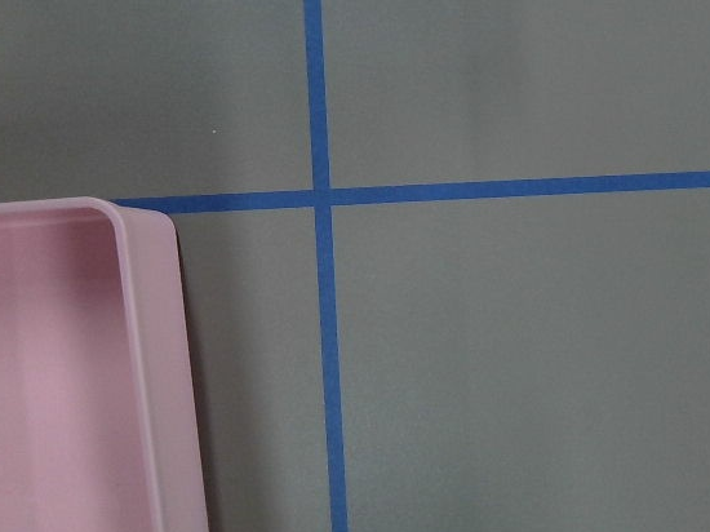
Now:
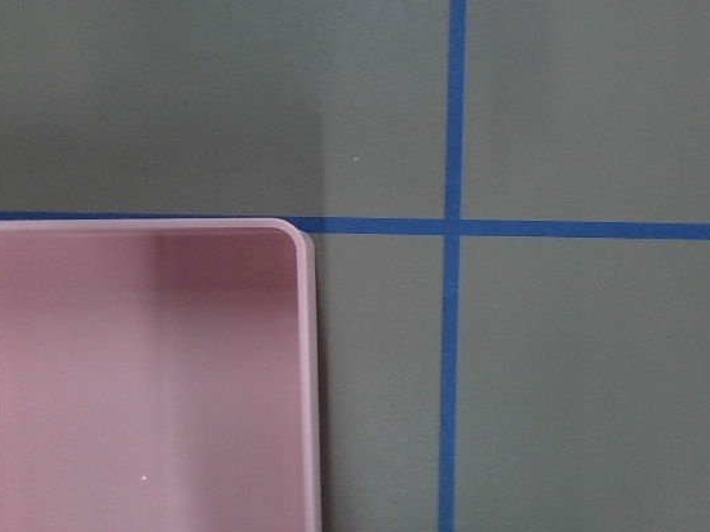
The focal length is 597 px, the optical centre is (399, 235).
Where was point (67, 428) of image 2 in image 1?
out of view
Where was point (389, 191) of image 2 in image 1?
[253, 164]
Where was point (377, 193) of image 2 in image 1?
[241, 166]
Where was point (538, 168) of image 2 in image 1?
[407, 131]
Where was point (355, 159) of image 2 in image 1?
[215, 132]
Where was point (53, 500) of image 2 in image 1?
out of view
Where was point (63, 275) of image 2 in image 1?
out of view
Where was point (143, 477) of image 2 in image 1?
out of view
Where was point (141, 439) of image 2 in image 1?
out of view
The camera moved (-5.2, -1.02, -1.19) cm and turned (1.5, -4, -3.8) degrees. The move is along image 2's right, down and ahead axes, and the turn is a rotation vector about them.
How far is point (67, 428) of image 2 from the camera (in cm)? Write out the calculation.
Same point in image 1: out of view, so can't triangulate
Estimated depth ~ 38.1 cm
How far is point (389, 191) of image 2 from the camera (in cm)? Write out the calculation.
Same point in image 1: (253, 164)
Lens distortion: small
Without the rotation = (253, 164) rotated by (-1.5, 4, 3.8) degrees = (301, 173)
Disparity in x = 301 - 389 = -88 px
Pixels from centre = 301 - 399 = -98 px
Depth = (focal length * move right - pixels from centre * move ahead) / disparity = (597 * (-5.2) - (-98) * (-1.19)) / (-88) = (-3104.4 - 116.62) / (-88) = -3221.02 / (-88) = 36.6 cm
